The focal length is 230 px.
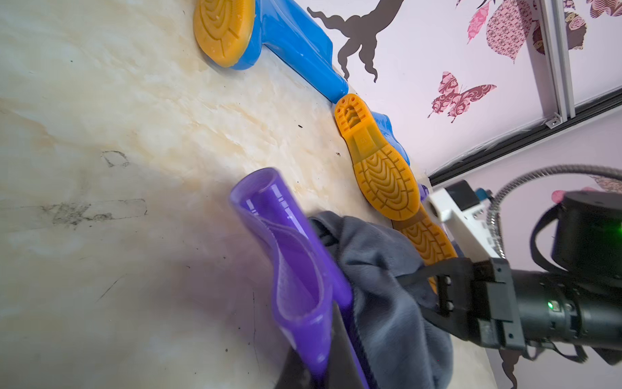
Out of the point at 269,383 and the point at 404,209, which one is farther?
the point at 404,209

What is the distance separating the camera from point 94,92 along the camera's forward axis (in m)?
0.162

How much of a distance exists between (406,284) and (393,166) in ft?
0.663

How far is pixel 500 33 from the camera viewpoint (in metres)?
0.560

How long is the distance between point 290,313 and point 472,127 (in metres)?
0.945

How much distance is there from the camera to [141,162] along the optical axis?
6.57 inches

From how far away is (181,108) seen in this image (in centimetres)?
20.9

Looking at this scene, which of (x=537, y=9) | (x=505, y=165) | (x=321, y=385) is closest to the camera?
(x=321, y=385)

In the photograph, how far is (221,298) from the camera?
0.171 metres

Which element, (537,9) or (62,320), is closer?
(62,320)

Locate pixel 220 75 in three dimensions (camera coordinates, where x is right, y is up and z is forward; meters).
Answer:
(-0.104, 0.129, 0.262)

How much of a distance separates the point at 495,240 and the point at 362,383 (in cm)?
23.5

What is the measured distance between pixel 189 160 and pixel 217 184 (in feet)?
0.097

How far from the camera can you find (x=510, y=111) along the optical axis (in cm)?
73.1

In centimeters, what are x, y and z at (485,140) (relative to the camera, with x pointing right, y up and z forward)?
(63.8, 18.7, 81.9)

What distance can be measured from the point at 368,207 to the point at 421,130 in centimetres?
52.9

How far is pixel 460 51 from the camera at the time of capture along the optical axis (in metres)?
0.593

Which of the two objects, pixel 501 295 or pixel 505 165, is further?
pixel 505 165

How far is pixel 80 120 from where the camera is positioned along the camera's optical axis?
150 millimetres

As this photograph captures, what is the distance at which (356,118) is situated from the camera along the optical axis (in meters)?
0.418

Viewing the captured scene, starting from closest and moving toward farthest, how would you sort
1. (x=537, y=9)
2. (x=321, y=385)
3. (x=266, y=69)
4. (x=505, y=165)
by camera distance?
(x=321, y=385) → (x=266, y=69) → (x=537, y=9) → (x=505, y=165)

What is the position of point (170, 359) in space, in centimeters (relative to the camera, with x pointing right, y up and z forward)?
(-8.4, -9.2, 13.7)

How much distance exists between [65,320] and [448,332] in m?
0.275
